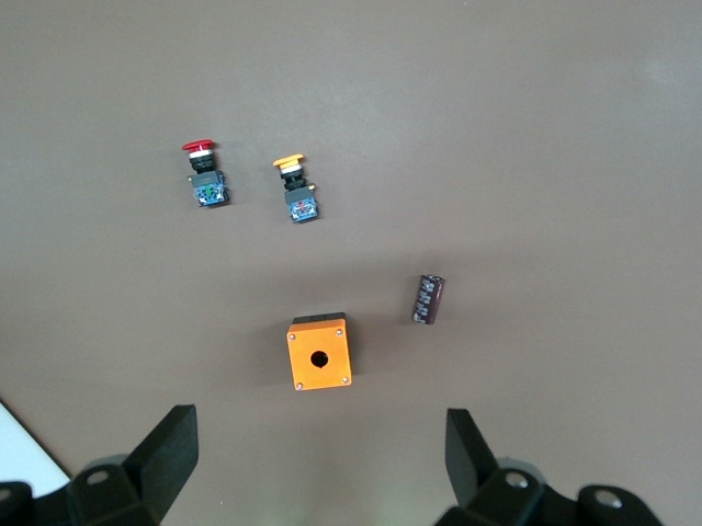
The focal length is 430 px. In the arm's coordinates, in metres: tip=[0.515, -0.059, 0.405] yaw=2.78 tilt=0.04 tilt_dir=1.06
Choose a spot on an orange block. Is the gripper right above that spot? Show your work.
Orange block: pixel (318, 342)
Where the gripper would land: (344, 263)
Offset right in the picture: about -0.032 m
Offset up in the picture: about -0.090 m
Picture right, in the arm's axes = (cos(yaw), sin(yaw)) = (cos(2.78), sin(2.78)) = (-0.935, 0.354)
Picture up, in the arm's axes = (-sin(yaw), cos(yaw)) = (-0.354, -0.935)
Move = offset right * picture right + offset up * picture up = -0.032 * (-0.935, 0.354) + (-0.090) * (-0.354, -0.935) = (0.062, 0.073) m
New position = tip + move = (0.515, -0.059) + (0.062, 0.073) = (0.577, 0.014) m
Distance to move = sqrt(0.062^2 + 0.073^2) = 0.096 m
Lined up (within 0.02 m)? 0.096 >= 0.02, so no
